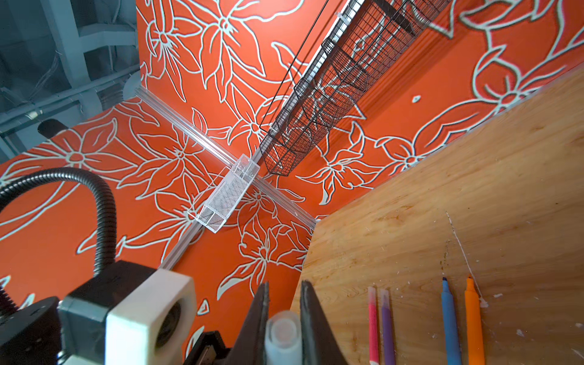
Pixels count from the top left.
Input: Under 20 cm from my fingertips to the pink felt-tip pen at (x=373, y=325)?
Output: No
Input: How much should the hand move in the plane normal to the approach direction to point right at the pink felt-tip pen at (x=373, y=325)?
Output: Right 17.3 cm, down 33.3 cm
